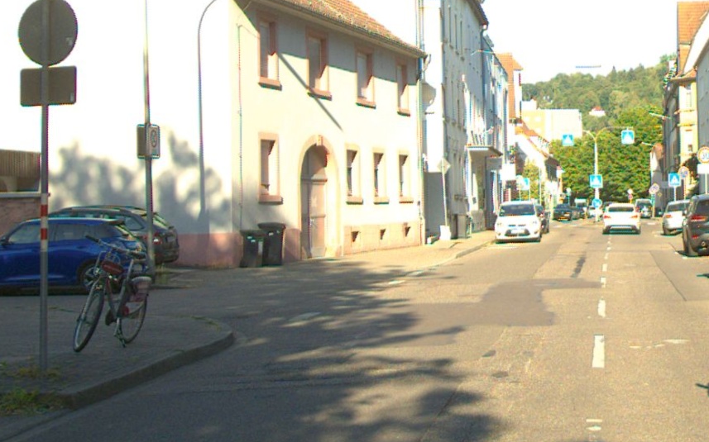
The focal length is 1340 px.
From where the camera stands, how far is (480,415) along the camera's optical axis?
9.65 metres

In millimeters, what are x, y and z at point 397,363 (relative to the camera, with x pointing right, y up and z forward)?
(422, -1336, 13230)

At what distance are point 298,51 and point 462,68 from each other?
2765 cm

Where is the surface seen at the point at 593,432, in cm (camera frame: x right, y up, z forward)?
(156, -133, 870)

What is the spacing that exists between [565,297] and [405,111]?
25846mm

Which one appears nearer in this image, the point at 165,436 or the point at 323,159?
the point at 165,436

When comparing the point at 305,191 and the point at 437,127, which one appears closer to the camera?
the point at 305,191

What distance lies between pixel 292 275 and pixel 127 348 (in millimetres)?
16791

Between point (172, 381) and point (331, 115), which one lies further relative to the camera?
point (331, 115)

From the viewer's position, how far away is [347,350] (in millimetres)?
14752

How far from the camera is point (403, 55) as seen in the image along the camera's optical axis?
47.2m

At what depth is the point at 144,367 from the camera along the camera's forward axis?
1332cm

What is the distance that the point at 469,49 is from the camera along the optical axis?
218 feet

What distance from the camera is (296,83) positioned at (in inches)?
1494

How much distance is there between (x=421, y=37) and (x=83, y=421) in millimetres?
41109

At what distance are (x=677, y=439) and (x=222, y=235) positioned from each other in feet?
85.9

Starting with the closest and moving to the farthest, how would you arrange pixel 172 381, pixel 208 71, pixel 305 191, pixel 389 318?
pixel 172 381
pixel 389 318
pixel 208 71
pixel 305 191

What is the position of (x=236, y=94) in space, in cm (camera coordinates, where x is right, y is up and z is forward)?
(-294, 304, 3414)

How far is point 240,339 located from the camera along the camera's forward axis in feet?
56.3

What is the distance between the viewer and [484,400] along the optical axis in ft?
34.0

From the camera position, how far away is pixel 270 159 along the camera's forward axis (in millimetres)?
36633

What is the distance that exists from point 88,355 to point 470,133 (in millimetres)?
52801

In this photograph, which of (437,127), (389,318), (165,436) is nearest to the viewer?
(165,436)
